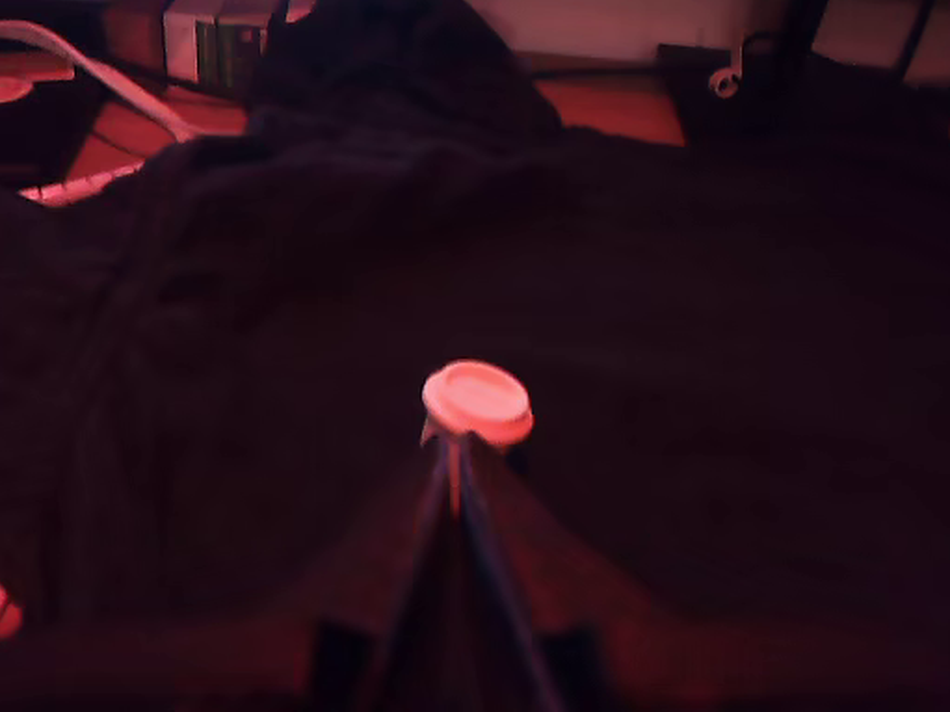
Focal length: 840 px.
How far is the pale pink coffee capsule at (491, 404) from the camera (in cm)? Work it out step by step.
Actual span: about 3.6 cm
Endpoints: (424, 384), (532, 417)
Span in pixels = sqrt((532 - 424)^2 + (417 - 384)^2) = 113 px
Distance from the camera = focal length * actual span / span in pixels = 840 * 3.6 / 113 = 26.8 cm
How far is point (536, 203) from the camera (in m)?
0.418
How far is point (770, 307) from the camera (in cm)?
38.7
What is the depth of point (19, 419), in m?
0.259
